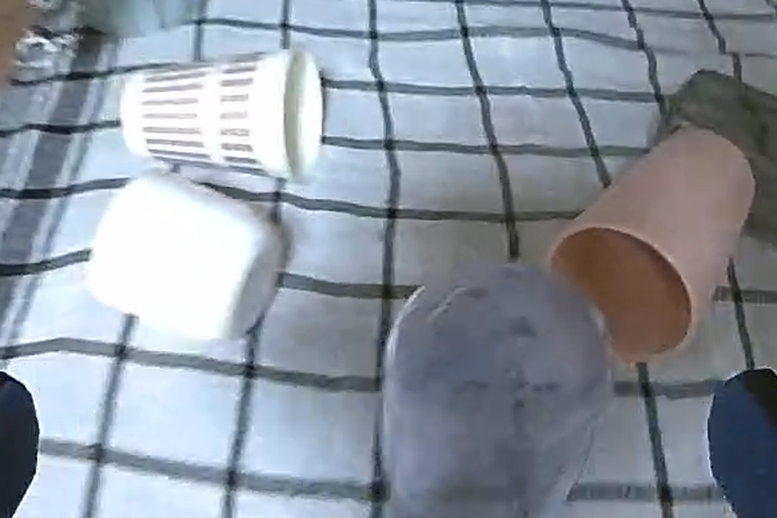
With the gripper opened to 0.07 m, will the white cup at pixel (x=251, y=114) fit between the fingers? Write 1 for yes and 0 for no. 1
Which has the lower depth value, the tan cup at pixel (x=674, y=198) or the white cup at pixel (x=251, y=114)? It looks like the tan cup is nearer.
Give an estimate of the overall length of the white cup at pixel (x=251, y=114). Maybe 0.113 m.
